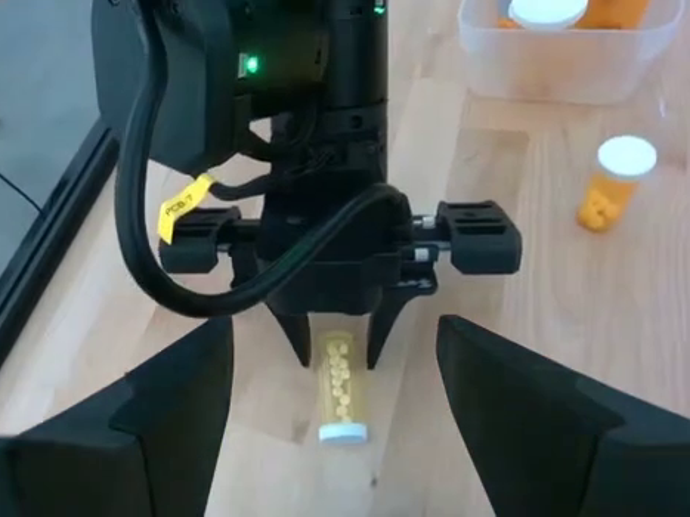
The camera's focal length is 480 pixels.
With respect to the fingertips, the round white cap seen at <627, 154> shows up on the right side of the frame.
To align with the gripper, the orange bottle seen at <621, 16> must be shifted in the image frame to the left.
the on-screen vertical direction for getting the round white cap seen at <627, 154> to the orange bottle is up
